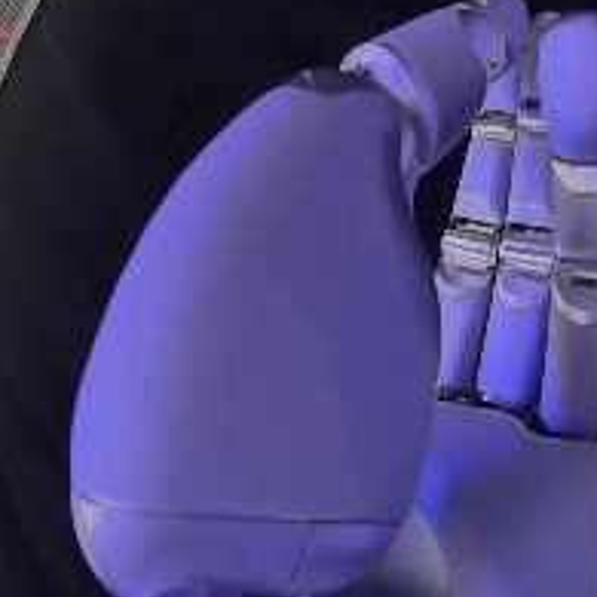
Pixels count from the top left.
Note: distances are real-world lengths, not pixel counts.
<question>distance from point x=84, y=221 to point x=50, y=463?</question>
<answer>around 44.8 centimeters</answer>
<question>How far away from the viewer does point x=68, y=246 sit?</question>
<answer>around 92.9 centimeters</answer>
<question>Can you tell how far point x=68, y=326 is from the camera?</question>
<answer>around 91.2 centimeters</answer>
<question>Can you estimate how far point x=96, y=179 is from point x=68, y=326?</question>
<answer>around 27.2 centimeters</answer>
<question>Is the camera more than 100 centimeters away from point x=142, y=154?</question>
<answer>no</answer>
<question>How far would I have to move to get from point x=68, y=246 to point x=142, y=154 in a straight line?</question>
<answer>around 26.5 centimeters</answer>
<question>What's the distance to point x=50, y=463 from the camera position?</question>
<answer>around 89.4 centimeters</answer>
